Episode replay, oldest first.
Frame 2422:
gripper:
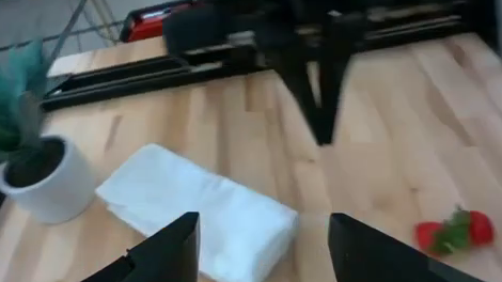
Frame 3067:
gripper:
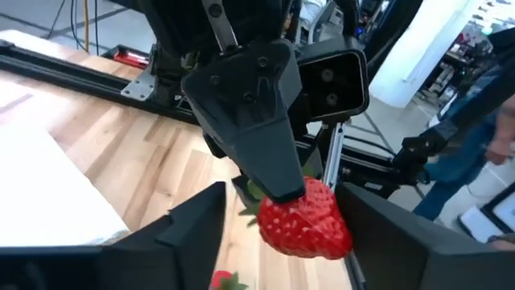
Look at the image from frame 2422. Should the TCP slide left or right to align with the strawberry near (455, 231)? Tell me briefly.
Right, no doubt.
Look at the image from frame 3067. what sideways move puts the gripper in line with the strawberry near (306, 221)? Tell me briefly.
5 millimetres to the right, approximately.
